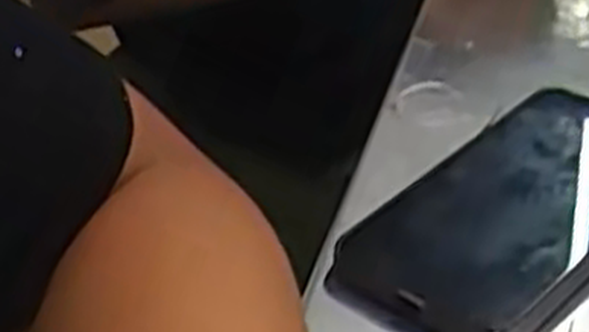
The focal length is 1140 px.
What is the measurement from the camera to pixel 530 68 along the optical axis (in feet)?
1.778

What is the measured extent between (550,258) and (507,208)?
31 mm

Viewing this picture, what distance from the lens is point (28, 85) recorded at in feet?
1.116

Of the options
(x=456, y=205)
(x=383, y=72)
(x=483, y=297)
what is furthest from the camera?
(x=383, y=72)

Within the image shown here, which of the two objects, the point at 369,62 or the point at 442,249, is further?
the point at 369,62

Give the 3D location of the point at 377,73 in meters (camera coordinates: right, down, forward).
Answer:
(0.053, -0.059, 0.725)

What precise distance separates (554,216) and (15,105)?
0.211 m

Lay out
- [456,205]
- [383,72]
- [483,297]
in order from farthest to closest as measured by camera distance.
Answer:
[383,72]
[456,205]
[483,297]

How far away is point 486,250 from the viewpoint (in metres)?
0.423

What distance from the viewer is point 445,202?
448 mm

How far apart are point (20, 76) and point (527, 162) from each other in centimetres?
21.7

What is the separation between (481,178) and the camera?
0.455 meters

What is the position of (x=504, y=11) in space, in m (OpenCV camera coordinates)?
(0.140, -0.103, 0.751)

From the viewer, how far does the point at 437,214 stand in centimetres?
44.4

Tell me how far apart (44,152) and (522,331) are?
172 millimetres

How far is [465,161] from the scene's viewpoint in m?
0.459

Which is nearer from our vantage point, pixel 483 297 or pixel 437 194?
pixel 483 297

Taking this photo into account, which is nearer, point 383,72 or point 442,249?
point 442,249

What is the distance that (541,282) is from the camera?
1.327 feet

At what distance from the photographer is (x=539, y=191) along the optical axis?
451mm

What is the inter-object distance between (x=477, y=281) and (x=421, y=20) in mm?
365

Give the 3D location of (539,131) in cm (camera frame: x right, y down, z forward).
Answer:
(10.5, -1.5, 48.2)

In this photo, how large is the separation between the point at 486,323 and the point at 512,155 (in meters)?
0.096
